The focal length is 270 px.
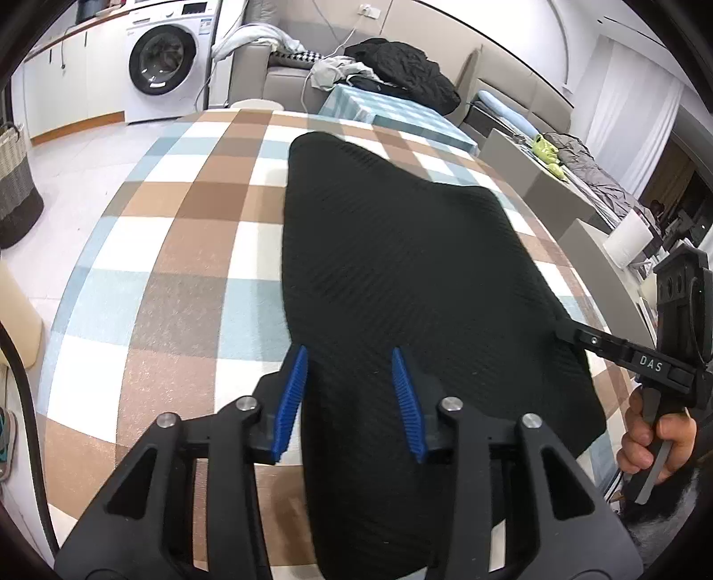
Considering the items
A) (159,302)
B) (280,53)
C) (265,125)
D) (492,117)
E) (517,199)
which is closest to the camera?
(159,302)

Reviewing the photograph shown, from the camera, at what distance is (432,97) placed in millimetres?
1547

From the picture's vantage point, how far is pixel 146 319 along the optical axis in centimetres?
16.1

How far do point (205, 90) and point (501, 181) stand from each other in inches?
80.97

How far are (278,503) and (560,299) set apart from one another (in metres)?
0.433

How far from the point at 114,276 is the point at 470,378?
30.7 centimetres

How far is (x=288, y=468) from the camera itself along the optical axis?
0.432 feet

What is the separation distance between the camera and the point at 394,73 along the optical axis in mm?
1480

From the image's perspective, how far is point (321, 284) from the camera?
0.201 meters

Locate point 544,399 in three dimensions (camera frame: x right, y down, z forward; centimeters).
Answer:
(18.3, 11.1, 19.1)

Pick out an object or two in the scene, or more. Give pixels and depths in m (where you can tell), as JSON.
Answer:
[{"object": "black knitted garment", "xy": [401, 268]}, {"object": "checked tablecloth", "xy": [178, 268], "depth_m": 0.197}, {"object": "woven basket", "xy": [14, 179]}, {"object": "washing machine", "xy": [163, 63]}]

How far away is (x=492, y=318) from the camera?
0.768 ft

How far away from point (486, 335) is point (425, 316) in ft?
0.213

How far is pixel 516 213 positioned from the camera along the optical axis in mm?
468

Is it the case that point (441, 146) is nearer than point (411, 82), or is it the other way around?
point (441, 146)

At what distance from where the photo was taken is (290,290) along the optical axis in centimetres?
19.3

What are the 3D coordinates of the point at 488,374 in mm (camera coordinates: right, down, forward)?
(115, 78, 197)

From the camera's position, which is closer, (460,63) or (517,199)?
(517,199)
